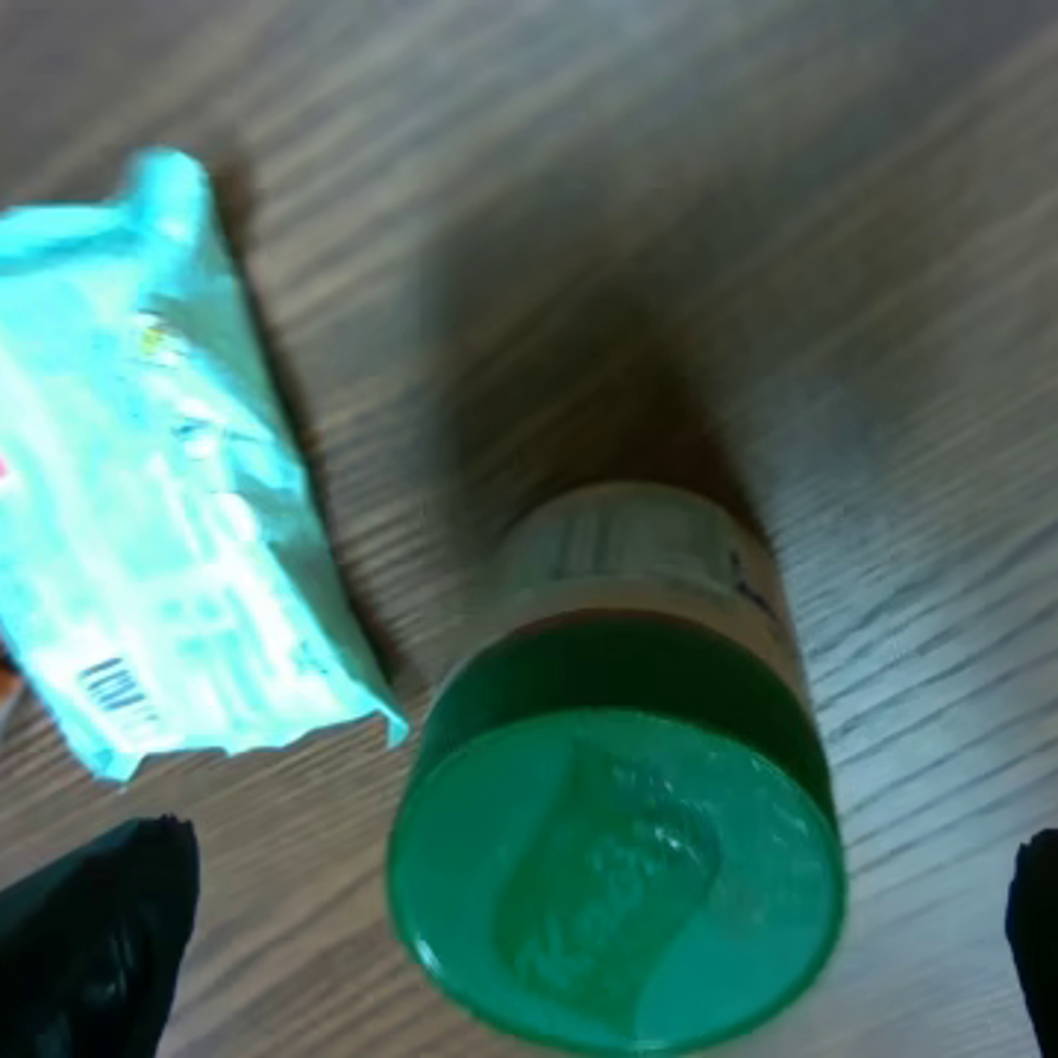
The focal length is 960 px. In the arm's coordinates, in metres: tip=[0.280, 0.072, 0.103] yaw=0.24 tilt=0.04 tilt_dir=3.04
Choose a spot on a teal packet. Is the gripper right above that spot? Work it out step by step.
Teal packet: at (42, 339)
Where the gripper would land: (606, 738)
Error right in the picture ≈ -0.101 m
Error up in the picture ≈ 0.034 m
Picture right, in the arm's axes = (cos(yaw), sin(yaw)) = (cos(0.24), sin(0.24)) = (0.971, 0.238)
Picture up, in the arm's axes = (-sin(yaw), cos(yaw)) = (-0.238, 0.971)
Move = error right × picture right + error up × picture up = -0.101 × (0.971, 0.238) + 0.034 × (-0.238, 0.971) = (-0.106, 0.009) m
Target = tip + move = (0.280, 0.072) + (-0.106, 0.009) = (0.174, 0.081) m
Distance to move = √((-0.106)² + 0.009²) = 0.106 m
Lined up (within 0.02 m)? 0.106 ≥ 0.02, so no
